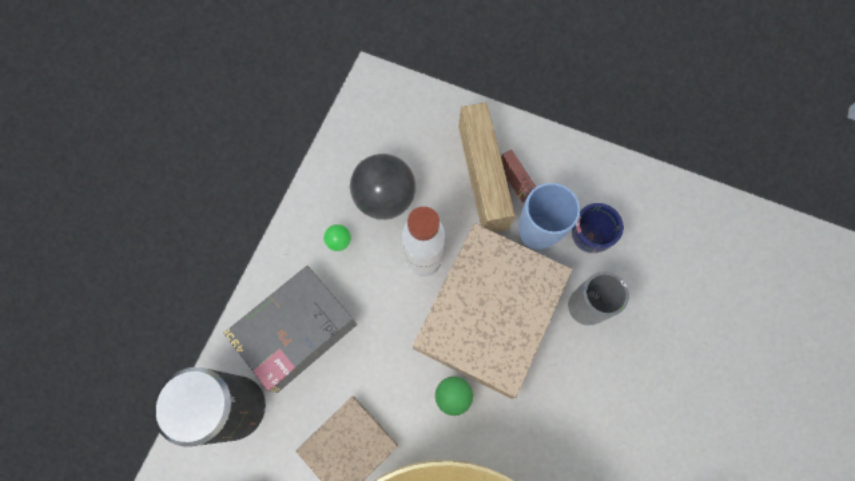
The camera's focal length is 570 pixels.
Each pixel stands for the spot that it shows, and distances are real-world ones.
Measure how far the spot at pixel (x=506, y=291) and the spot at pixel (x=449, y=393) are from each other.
About 12 cm.
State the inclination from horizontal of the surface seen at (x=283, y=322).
About 0°.
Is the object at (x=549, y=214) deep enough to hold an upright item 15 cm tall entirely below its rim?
No.
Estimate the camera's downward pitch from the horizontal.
About 73°.
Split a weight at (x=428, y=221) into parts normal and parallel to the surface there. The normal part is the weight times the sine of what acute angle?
About 90°.
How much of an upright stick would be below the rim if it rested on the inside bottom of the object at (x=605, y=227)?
About 4 cm.
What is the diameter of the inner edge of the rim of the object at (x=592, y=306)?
About 4 cm.
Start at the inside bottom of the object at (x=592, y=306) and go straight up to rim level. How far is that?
About 7 cm.
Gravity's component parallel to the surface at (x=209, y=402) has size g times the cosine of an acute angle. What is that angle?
About 90°.
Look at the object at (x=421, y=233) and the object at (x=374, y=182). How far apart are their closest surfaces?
About 3 cm.
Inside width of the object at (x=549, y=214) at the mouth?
About 5 cm.
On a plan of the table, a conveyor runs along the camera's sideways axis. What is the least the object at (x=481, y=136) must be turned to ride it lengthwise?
About 79°.
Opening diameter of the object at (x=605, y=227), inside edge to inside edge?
About 4 cm.
